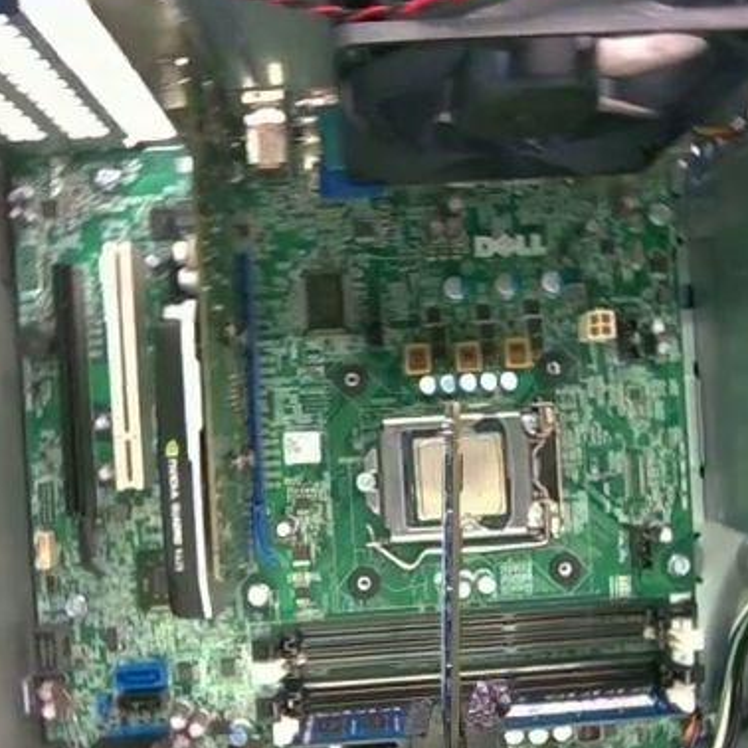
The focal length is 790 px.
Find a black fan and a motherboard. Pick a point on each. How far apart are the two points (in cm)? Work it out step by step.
Black fan: at (574, 76), depth ≈ 18.0 cm
Motherboard: at (254, 327), depth ≈ 28.7 cm
Difference in the image plane ≈ 10.4 cm
Depth difference = 28.7 − 18.0 = 10.7 cm
Total distance = √(difference in the image plane² + depth difference²) = √(10.4² + 10.7²) = 14.9 cm
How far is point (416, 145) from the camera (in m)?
0.227
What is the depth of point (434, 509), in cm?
28.6
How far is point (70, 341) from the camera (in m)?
0.278
